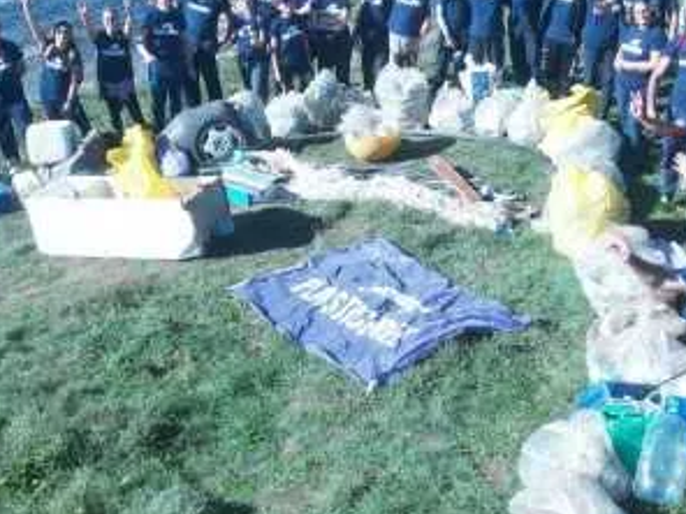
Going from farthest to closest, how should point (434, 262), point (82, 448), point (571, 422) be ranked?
1. point (434, 262)
2. point (82, 448)
3. point (571, 422)

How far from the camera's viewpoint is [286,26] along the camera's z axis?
1383 centimetres

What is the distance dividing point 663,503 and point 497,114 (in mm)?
7063

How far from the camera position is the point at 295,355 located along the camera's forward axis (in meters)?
9.00

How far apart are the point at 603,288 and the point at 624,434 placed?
6.65ft

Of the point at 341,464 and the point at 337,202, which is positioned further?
the point at 337,202

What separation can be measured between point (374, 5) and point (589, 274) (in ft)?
22.2

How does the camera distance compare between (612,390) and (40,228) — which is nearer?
(612,390)

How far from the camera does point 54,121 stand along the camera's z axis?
13.6 metres

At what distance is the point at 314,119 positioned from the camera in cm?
1381

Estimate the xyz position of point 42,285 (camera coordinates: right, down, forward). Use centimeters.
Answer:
(-282, 27, 1097)

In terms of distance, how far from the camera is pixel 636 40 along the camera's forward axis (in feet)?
35.6

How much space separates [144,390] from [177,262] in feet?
7.71

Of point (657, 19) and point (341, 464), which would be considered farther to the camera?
point (657, 19)

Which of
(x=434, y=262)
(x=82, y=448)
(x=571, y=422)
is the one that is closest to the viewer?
(x=571, y=422)

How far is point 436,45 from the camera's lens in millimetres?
14699

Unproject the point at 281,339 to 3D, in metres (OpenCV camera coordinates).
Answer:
(-0.49, 0.66, 9.24)

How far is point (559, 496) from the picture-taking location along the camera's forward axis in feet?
20.9

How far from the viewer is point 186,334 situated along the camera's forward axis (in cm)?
951

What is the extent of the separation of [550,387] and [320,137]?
642 cm

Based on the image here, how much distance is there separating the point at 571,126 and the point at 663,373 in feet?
16.7

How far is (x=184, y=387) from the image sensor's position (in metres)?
8.72

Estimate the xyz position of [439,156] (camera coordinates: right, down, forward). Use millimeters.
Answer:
(1087, -1138, 12777)
